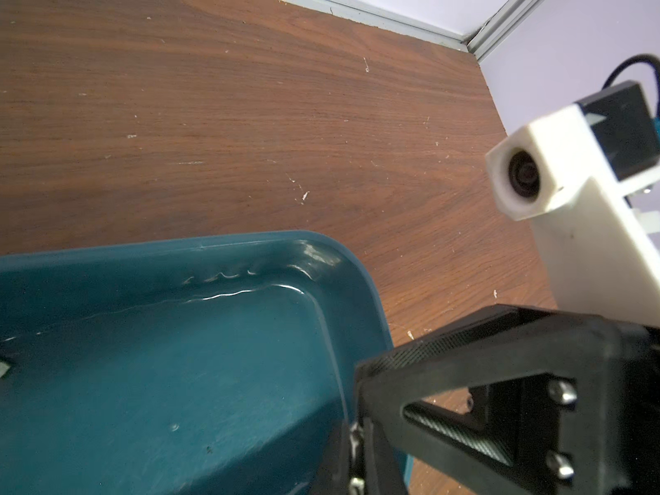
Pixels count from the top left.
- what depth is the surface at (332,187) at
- About 27.2 cm.
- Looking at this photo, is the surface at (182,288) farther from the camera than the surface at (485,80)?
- No.
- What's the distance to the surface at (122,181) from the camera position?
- About 19.4 cm.
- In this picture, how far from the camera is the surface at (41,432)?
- About 14.0 cm.
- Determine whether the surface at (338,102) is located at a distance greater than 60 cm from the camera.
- No.
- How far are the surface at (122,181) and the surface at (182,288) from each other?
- About 7.8 cm.
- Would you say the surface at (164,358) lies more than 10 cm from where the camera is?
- Yes.
